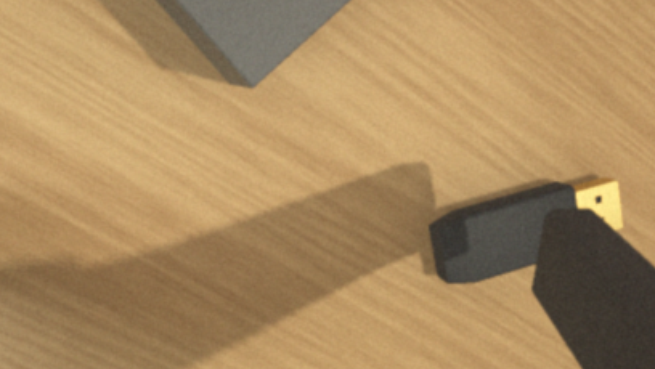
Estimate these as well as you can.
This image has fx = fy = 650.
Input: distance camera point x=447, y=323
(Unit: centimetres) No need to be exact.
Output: Somewhere near 16 centimetres.
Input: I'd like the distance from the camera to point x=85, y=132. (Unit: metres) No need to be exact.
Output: Around 0.13 metres.
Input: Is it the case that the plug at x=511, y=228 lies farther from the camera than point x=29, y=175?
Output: yes
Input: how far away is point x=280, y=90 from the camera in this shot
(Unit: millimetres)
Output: Around 136 millimetres.
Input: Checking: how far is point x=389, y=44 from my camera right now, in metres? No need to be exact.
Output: Roughly 0.14 metres.
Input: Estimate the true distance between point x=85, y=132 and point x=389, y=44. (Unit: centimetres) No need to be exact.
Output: About 7 centimetres, straight-line.
